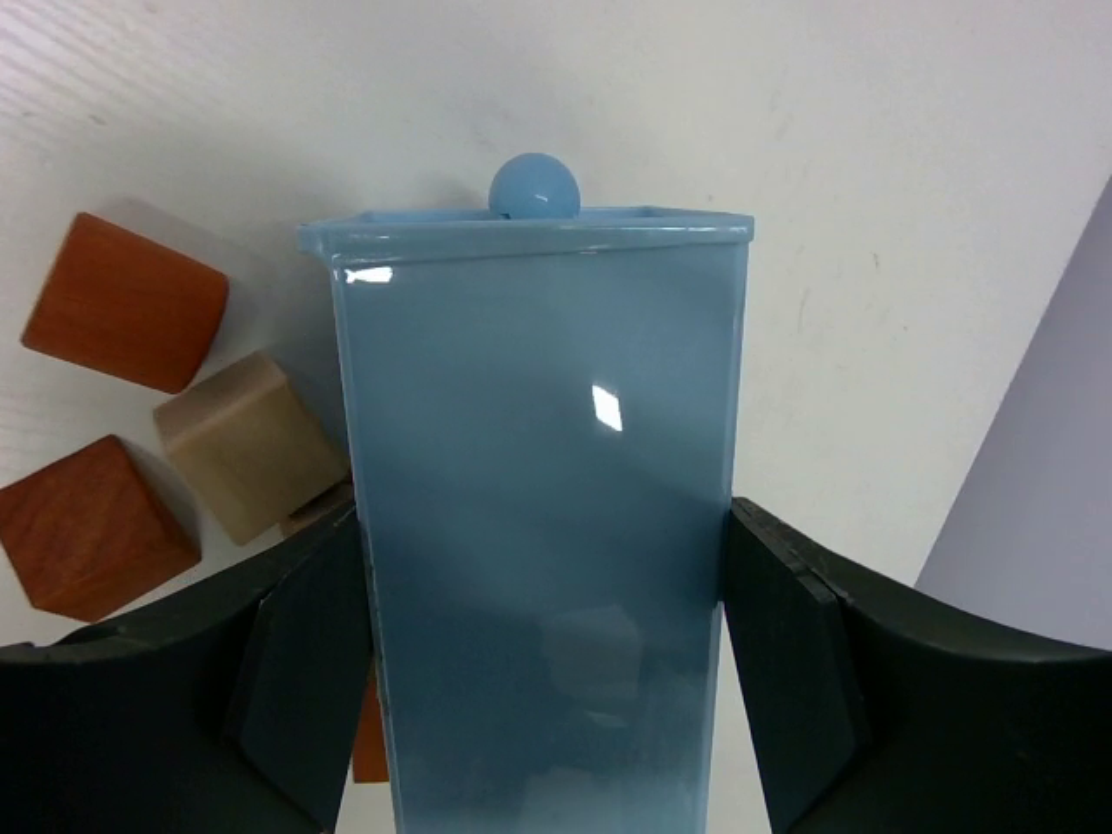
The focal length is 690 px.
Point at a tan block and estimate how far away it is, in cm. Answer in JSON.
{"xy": [245, 443], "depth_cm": 14.7}
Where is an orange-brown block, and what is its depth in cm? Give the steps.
Pixel: (129, 308)
Opposite edges: (103, 370), (157, 246)
Apparent size = √((157 - 103)² + (370 - 246)²) = 135 px
True size ≈ 2.8 cm
Distance from the camera = focal length × true size / apparent size = 690 × 2.8 / 135 = 14.3 cm
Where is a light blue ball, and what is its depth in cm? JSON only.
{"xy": [534, 186], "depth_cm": 12.0}
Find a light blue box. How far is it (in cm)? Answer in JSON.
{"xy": [542, 369], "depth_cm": 11.5}
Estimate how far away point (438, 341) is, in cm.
11.0
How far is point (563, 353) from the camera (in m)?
0.11
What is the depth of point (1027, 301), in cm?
39.3
